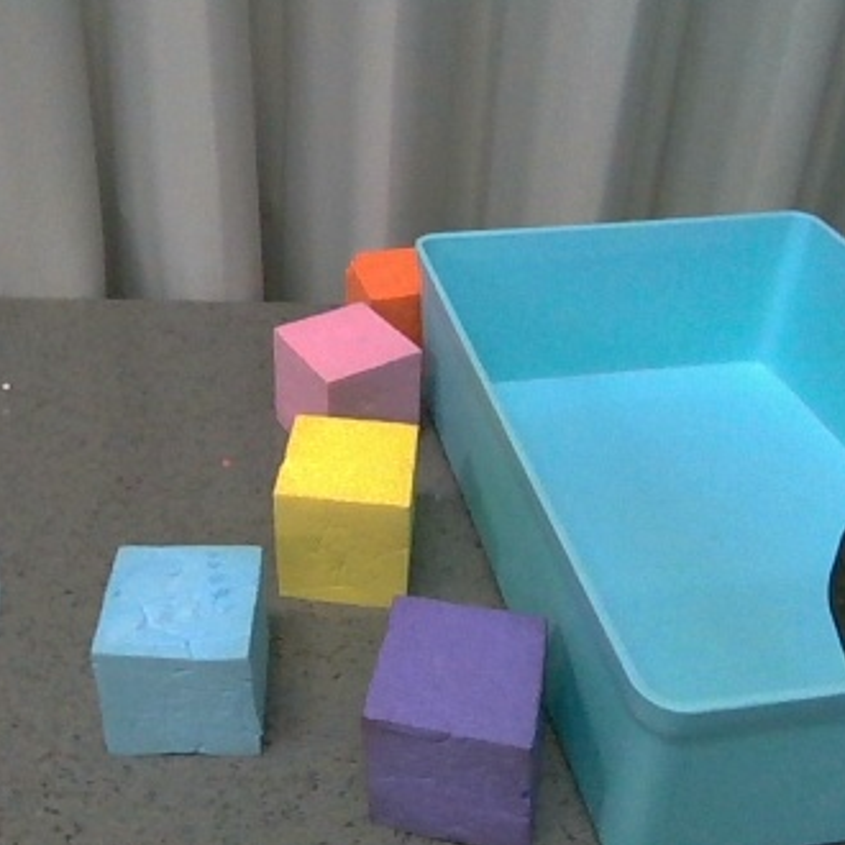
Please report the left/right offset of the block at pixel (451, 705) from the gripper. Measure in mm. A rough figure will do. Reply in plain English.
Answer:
Something like 40 mm to the right.
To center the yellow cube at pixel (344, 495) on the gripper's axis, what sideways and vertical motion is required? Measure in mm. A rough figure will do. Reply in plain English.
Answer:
Move the gripper 6 mm to the right and 212 mm down.
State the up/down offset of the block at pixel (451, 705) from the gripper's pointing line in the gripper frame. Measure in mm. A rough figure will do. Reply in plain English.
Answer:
Roughly 217 mm down.
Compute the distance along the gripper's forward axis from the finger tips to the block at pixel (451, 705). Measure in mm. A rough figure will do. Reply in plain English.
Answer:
I'd say 159 mm.
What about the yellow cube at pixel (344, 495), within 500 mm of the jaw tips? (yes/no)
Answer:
yes
